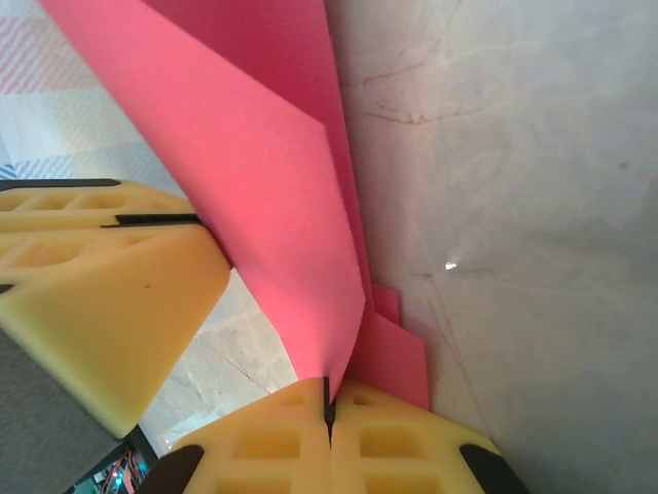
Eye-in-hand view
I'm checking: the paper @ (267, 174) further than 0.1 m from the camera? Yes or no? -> no
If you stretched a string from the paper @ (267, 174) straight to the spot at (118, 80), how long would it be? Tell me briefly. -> Just about 0.042 m.
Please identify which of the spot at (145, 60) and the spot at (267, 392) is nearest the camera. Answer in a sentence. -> It looks like the spot at (145, 60) is nearer.
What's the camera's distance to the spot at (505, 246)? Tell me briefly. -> About 0.053 m.
